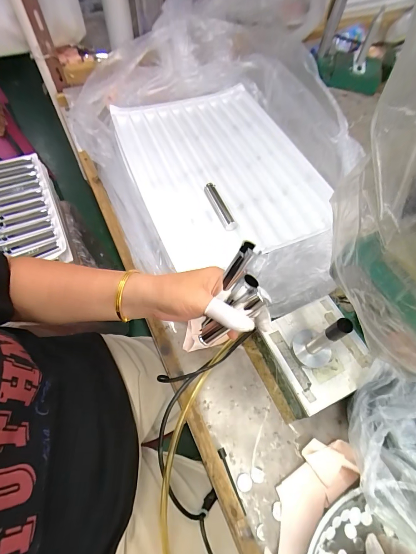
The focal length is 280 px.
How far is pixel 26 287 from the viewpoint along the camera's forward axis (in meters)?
0.32

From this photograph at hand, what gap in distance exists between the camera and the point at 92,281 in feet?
1.06

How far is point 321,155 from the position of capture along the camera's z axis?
0.50m

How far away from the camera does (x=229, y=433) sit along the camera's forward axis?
0.36 metres

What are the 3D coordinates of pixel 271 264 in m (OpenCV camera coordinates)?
(0.090, -0.018, 0.392)

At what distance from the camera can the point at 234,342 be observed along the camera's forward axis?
0.39 meters

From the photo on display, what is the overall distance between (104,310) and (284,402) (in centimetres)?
26.8

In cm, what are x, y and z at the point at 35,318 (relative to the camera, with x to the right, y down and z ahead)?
(-21.0, 5.1, 33.7)

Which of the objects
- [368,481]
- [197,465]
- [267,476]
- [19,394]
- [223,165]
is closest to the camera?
[19,394]

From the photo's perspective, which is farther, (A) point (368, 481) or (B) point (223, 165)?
(B) point (223, 165)

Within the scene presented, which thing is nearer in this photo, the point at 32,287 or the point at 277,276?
the point at 32,287

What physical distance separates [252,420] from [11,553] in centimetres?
26.6

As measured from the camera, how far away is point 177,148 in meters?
0.54

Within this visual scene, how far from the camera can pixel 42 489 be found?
21.3cm

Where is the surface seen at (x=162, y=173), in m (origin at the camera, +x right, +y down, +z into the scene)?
(-0.080, -0.182, 0.487)

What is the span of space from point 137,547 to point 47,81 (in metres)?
0.90

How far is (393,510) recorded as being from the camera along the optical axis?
29.7 centimetres

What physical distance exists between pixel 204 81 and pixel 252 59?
12.9 centimetres

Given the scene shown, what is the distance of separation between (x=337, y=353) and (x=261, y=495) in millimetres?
195

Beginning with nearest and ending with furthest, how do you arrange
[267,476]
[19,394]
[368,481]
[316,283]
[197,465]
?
[19,394], [368,481], [267,476], [316,283], [197,465]

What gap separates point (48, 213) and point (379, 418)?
0.66 m

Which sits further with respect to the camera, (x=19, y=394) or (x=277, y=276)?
(x=277, y=276)

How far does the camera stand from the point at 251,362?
401mm
